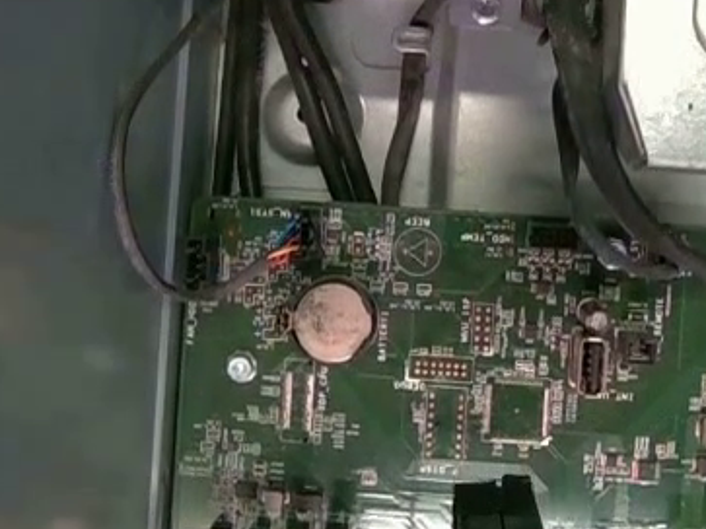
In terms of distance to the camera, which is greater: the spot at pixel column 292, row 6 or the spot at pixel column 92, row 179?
The spot at pixel column 292, row 6, it's more distant.
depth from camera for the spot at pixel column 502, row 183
21.1 cm, roughly.
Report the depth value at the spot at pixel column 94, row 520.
Maybe 17.7 cm.
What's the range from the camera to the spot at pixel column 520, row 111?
Roughly 20.9 cm from the viewpoint.
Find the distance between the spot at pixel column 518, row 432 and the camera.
Roughly 20.1 cm from the viewpoint.
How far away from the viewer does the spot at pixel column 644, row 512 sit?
About 19.7 cm from the camera.
